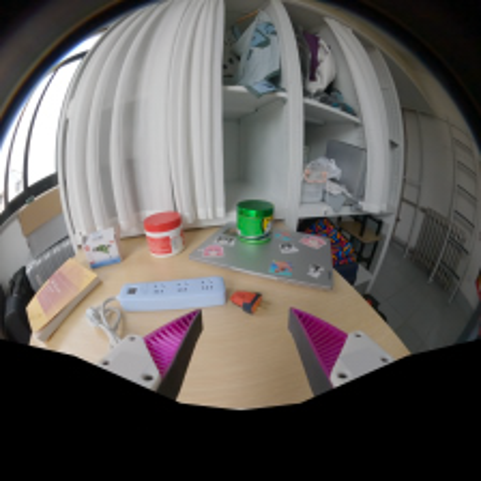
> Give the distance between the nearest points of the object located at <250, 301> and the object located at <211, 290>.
1.0 cm
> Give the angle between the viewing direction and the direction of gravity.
62 degrees
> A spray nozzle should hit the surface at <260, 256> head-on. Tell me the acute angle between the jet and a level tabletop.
90 degrees
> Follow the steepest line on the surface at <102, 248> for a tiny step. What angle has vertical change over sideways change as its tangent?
87 degrees
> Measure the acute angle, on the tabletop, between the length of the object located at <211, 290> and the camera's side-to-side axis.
12 degrees
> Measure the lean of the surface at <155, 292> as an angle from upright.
89 degrees
